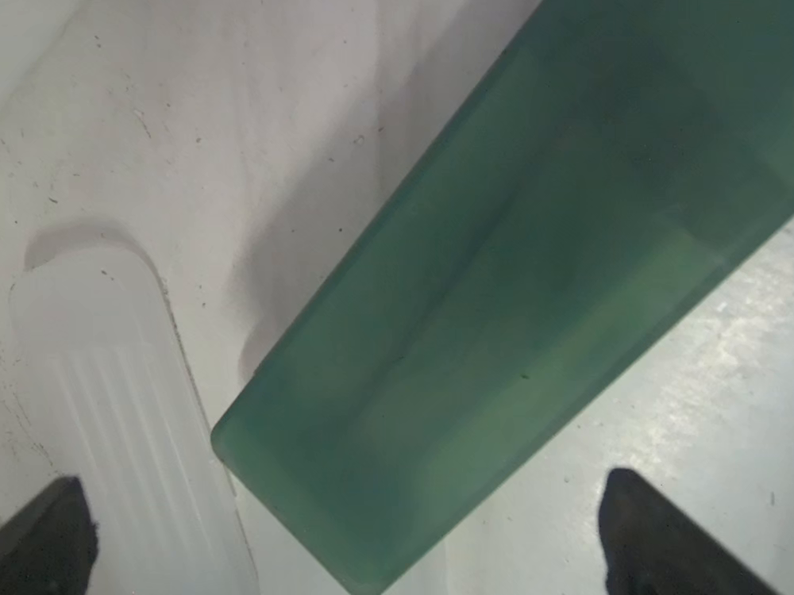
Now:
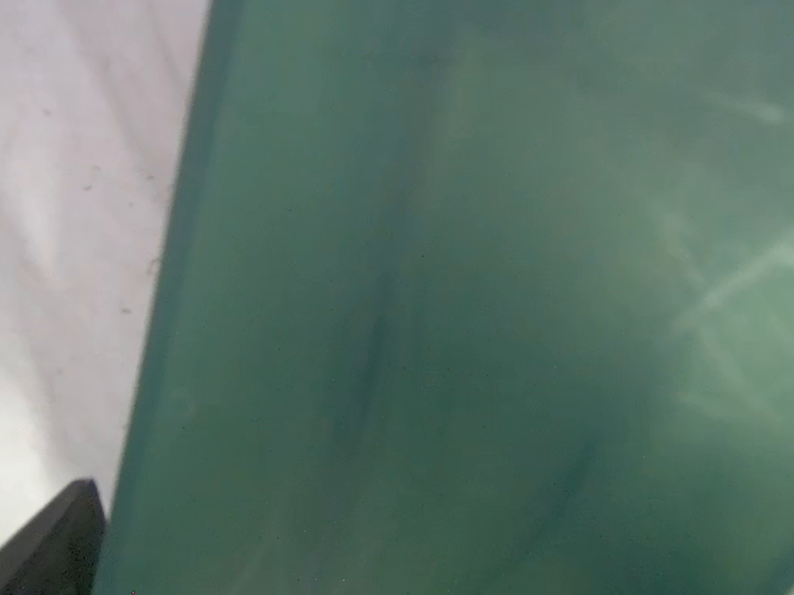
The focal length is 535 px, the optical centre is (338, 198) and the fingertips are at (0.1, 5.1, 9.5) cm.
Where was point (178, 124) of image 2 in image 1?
[408, 71]
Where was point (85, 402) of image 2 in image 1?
[277, 208]
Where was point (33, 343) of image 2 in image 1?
[269, 162]
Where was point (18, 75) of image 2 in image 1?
[340, 19]
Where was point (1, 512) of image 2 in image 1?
[187, 266]
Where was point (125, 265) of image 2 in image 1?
[342, 132]
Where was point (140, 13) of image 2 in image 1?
[413, 13]
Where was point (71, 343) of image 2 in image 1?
[290, 169]
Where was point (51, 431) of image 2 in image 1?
[248, 220]
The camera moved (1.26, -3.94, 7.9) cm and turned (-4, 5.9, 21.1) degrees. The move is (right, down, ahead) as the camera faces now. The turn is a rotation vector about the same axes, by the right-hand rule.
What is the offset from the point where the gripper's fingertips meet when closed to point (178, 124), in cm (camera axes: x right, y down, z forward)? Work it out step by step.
Same point in image 1: (408, 71)
Lens distortion: small
With the camera's turn undone = (408, 71) rotated by (4, -5.9, -21.1) degrees = (297, 25)
Disparity in x = 297 - 178 = 119 px
Pixels from centre = 297 - 338 = -41 px
Depth = (focal length × move right - pixels from centre × move ahead) / disparity = (535 × 1.26 - (-41) × 7.9) / 119 = (674.1 - (-323.9)) / 119 = 998 / 119 = 8.4 cm
Right of the camera = (x - centre x) × depth / focal length = (178 - 338) × 8.4 / 535 = -2.5 cm
Down from the camera = (y - centre y) × depth / focal length = (124 - 198) × 8.4 / 535 = -1.2 cm
From the fingertips = (right, down, depth) - fingertips = (-2.5, -1.2, 8.4) - (0.1, 5.1, 9.5) = (-2.6, -6.3, -1.1) cm
Between the fingers? no
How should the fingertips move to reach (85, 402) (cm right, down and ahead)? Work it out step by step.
Same point in image 1: (277, 208)
Lens distortion: small
With the camera's turn undone = (277, 208) rotated by (4, -5.9, -21.1) degrees = (223, 203)
Disparity in y = 203 - 402 = -199 px
Pixels from centre = 203 - 198 = 5 px
Depth = (focal length × move down - pixels from centre × move ahead) / disparity = (535 × (-3.94) - 5 × 7.9) / (-199) = (-2107.9 - 39.5) / (-199) = -2147.4 / (-199) = 10.8 cm
Right of the camera ≈ -5.1 cm
Down from the camera ≈ 3.9 cm
From the fingertips = (right, down, depth) - fingertips = (-5.1, 3.9, 10.8) - (0.1, 5.1, 9.5) = (-5.2, -1.2, 1.3) cm
Between the fingers? no
